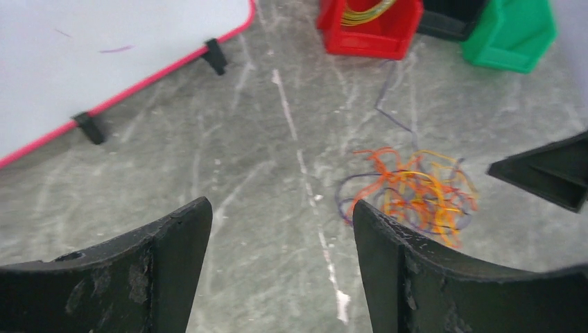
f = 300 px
What distance along the pointing axis separates the jaws from the whiteboard at (89, 48)?
1: 9.9 in
2: 6.9 in
2
Does the whiteboard at (89, 48) appear on the left or right relative to the tool tip?
1: right
2: left
2
